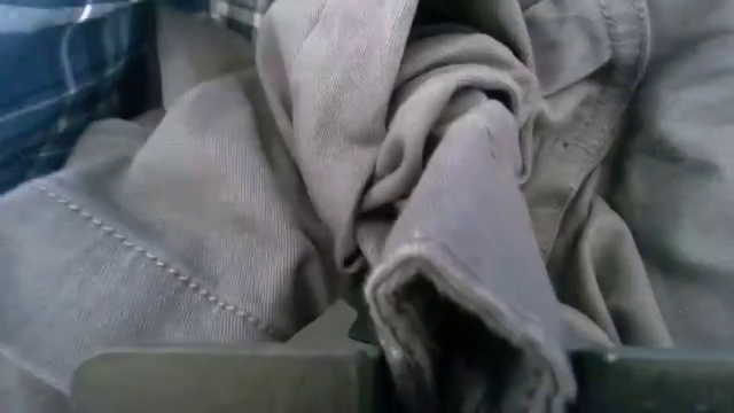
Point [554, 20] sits 14.2 centimetres from the camera.
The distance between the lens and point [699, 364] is 3.3 centimetres.
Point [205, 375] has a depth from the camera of 3.5 centimetres.
